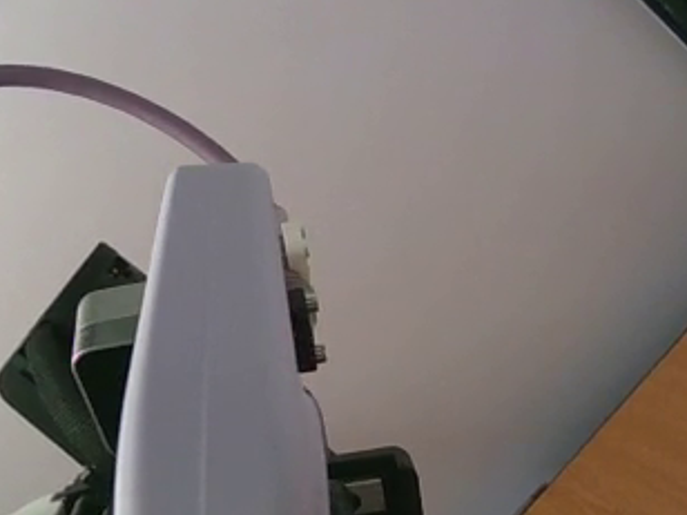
The distance from the camera to point <659, 315> is 88 centimeters.
Of the pair point <94, 384> and point <286, 402>, the one farther out is point <94, 384>.
In this photo, of point <601, 221> and point <50, 273>, the more distant one is point <601, 221>.
